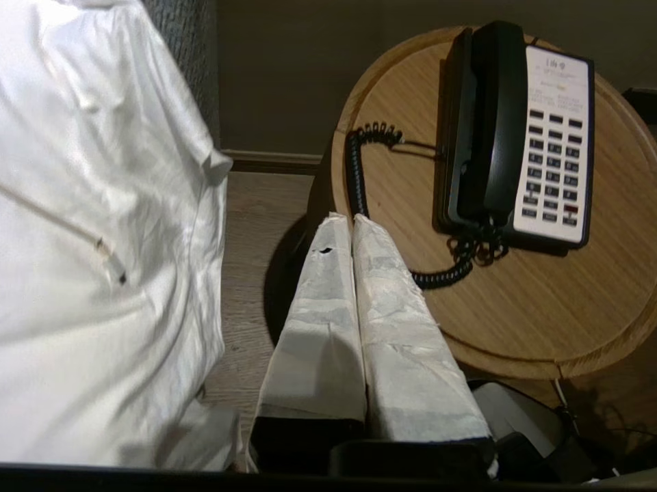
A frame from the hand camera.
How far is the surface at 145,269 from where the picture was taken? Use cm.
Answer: It's 35.3 centimetres away.
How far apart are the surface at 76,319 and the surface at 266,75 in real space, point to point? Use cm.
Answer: About 51.2 centimetres apart.
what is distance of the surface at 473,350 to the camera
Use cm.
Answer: Looks like 42.5 centimetres.
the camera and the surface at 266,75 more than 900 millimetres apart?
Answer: nope
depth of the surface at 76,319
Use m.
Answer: The camera is 0.310 metres from the surface at 76,319.
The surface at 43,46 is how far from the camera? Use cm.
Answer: Close to 29.3 centimetres.
